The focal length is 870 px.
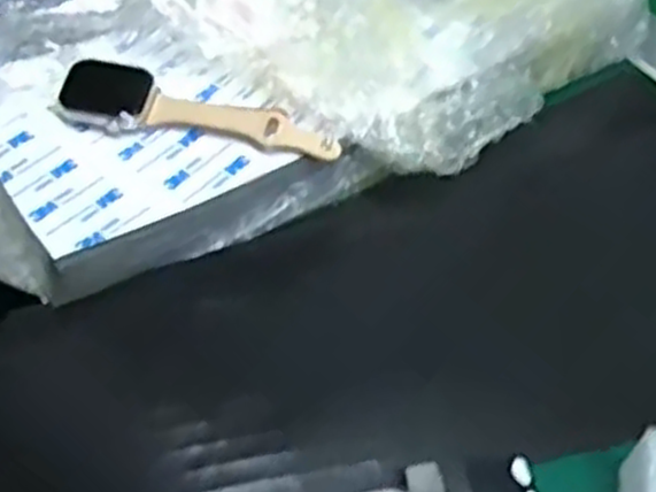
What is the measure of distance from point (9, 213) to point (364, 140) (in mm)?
162

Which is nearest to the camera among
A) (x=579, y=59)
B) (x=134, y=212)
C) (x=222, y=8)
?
(x=134, y=212)

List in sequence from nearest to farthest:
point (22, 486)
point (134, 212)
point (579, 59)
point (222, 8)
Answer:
point (134, 212), point (222, 8), point (579, 59), point (22, 486)

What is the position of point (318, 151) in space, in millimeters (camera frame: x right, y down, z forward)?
(-4, -43, 396)

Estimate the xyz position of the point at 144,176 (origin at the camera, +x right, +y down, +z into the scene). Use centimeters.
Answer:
(-8.2, -3.1, 38.4)

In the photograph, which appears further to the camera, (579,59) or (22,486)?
(22,486)

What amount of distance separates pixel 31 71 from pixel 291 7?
0.419ft

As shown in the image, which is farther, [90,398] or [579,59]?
[90,398]

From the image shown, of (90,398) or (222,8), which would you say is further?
(90,398)

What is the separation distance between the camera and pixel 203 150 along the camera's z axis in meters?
0.397

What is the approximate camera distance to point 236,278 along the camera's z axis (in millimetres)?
995

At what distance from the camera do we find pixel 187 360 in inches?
39.86

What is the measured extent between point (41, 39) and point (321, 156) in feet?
0.484

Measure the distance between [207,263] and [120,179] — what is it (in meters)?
0.595

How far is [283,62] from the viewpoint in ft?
1.331

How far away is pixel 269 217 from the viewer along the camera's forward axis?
0.404 m

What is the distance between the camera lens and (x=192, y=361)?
3.324 ft

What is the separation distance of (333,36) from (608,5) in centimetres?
14.6

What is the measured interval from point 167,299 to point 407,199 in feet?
0.966

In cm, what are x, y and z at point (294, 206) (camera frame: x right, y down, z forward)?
(-1.6, -1.9, 40.8)

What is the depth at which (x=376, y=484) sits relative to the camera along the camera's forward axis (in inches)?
12.91

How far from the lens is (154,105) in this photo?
15.85 inches

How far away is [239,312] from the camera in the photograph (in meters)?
1.009
